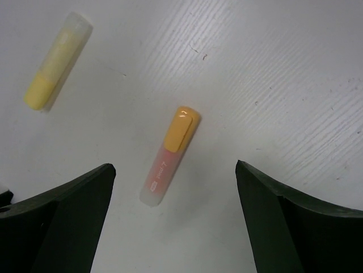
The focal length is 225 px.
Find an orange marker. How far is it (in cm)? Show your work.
Pixel: (170, 153)
Edge pixels: (158, 151), (180, 161)
Apparent size = √((180 − 158)² + (161 − 151)²) = 24 px
Real size ≈ 2.6 cm
Distance = focal length × real size / apparent size = 225 × 2.6 / 24 = 24.4 cm
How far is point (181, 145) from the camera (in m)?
0.229
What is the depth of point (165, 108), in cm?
23.6
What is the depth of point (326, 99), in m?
0.198
